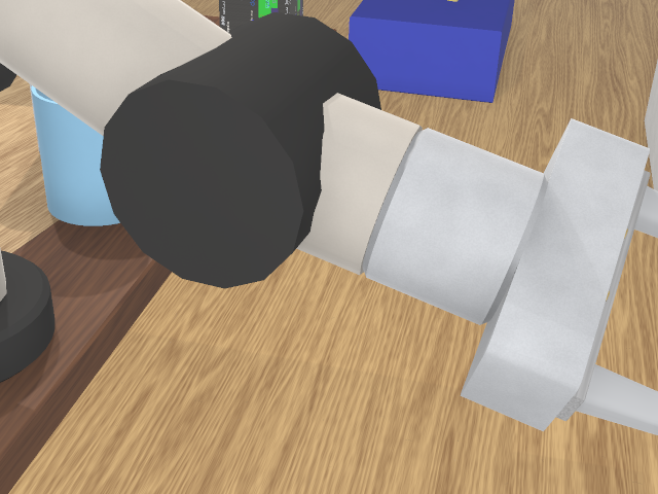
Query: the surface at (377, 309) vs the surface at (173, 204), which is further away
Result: the surface at (377, 309)
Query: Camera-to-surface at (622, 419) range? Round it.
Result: around 0.37 m
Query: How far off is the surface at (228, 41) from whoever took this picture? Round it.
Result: around 0.41 m
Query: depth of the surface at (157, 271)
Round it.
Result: around 0.70 m
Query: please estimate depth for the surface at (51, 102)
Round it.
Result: around 0.68 m
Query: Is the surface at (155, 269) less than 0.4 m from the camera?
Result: nope
